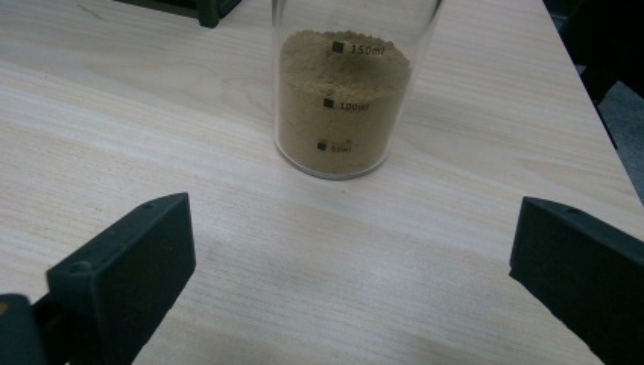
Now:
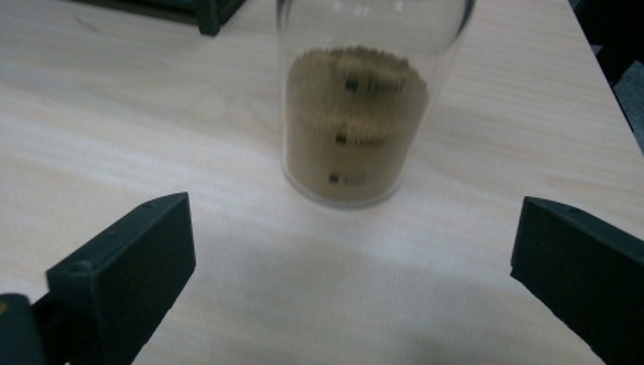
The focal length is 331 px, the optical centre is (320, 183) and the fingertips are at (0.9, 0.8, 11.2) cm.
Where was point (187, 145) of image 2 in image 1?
[183, 120]
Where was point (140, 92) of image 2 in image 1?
[140, 72]
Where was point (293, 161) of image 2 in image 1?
[284, 131]
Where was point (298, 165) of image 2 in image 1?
[288, 133]
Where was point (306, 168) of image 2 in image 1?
[295, 136]
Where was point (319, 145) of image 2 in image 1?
[308, 111]
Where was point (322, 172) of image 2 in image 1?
[311, 140]
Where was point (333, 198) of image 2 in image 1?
[321, 169]
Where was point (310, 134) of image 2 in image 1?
[300, 101]
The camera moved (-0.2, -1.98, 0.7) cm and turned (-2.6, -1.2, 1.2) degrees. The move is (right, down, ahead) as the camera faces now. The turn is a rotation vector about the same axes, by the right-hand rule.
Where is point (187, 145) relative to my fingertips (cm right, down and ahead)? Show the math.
In image 1: (183, 120)
Lens distortion: small
With the camera's turn undone = (183, 120) rotated by (2.6, 1.2, -1.2) degrees = (188, 108)
Disparity in y = 108 - 145 = -37 px
Pixels from centre = 108 - 183 = -75 px
Depth = (focal length * move down - pixels from centre * move ahead) / disparity = (331 * (-1.98) - (-75) * 0.7) / (-37) = (-655.38 - (-52.5)) / (-37) = -602.88 / (-37) = 16.3 cm
Right of the camera = (x - centre x) * depth / focal length = (187 - 320) * 16.3 / 331 = -6.5 cm
Down from the camera = (y - centre y) * depth / focal length = (145 - 183) * 16.3 / 331 = -1.9 cm
Offset = (right, down, depth) - fingertips = (-6.5, -1.9, 16.3) - (0.9, 0.8, 11.2) = (-7.4, -2.7, 5.1) cm
Between the fingers? no
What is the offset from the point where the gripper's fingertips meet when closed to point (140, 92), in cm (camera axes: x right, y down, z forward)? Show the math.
In image 1: (140, 72)
Lens distortion: small
With the camera's turn undone = (140, 72) rotated by (2.6, 1.2, -1.2) degrees = (144, 60)
Disparity in y = 60 - 92 = -32 px
Pixels from centre = 60 - 183 = -123 px
Depth = (focal length * move down - pixels from centre * move ahead) / disparity = (331 * (-1.98) - (-123) * 0.7) / (-32) = (-655.38 - (-86.1)) / (-32) = -569.28 / (-32) = 17.8 cm
Right of the camera: about -9.8 cm
Down from the camera: about -5.0 cm
Offset = (right, down, depth) - fingertips = (-9.8, -5.0, 17.8) - (0.9, 0.8, 11.2) = (-10.7, -5.8, 6.6) cm
Between the fingers? no
